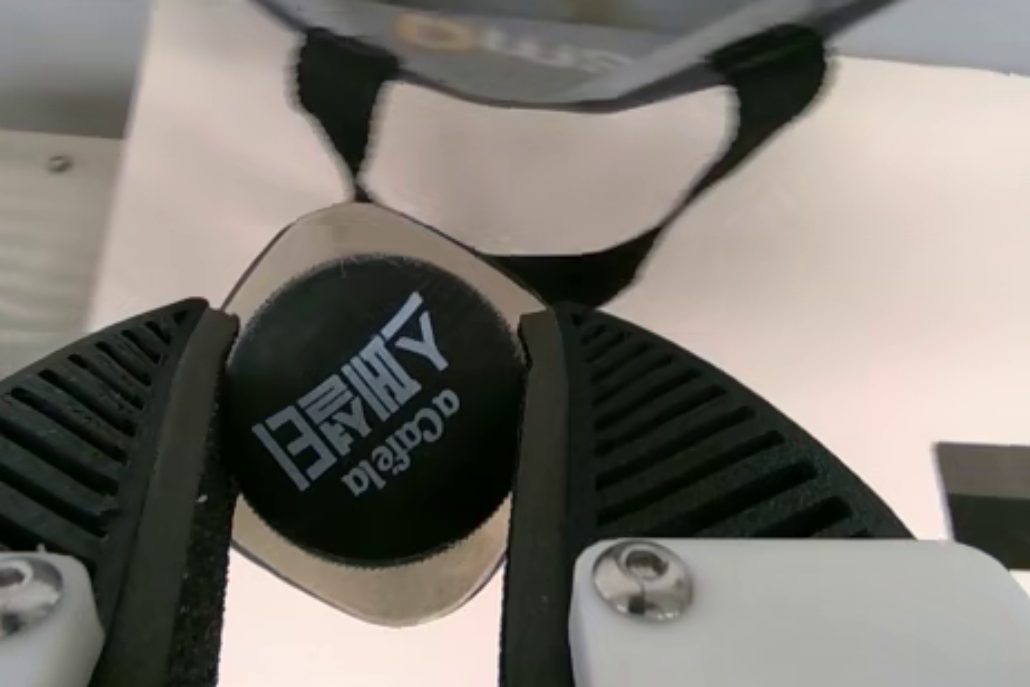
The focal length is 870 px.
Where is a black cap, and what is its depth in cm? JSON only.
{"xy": [373, 407], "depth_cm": 10.5}
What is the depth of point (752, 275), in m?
0.40
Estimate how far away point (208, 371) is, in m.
0.10
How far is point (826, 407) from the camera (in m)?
0.37
